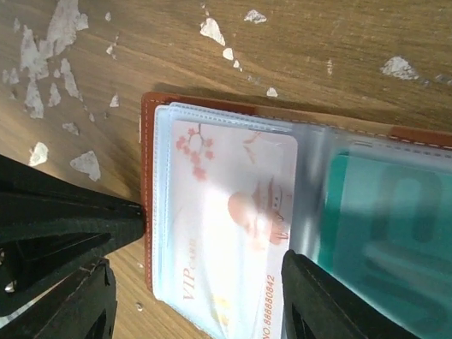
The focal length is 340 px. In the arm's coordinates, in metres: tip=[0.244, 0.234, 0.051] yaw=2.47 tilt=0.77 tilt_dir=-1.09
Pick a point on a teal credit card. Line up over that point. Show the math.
Teal credit card: pixel (395, 239)
Going straight down, the gripper lands at: (255, 241)
Offset right in the picture ≈ 0.043 m
Offset up in the picture ≈ 0.012 m
Picture right, in the arm's axes = (cos(yaw), sin(yaw)) = (cos(2.47), sin(2.47)) = (-0.783, 0.622)
Picture up, in the arm's axes = (-sin(yaw), cos(yaw)) = (-0.622, -0.783)
Move = offset right × picture right + offset up × picture up = 0.043 × (-0.783, 0.622) + 0.012 × (-0.622, -0.783) = (-0.041, 0.017) m
New position = tip + move = (0.244, 0.234) + (-0.041, 0.017) = (0.203, 0.251) m
Distance to move = √((-0.041)² + 0.017²) = 0.044 m
Already lined up (within 0.02 m)? 0.044 ≥ 0.02, so no
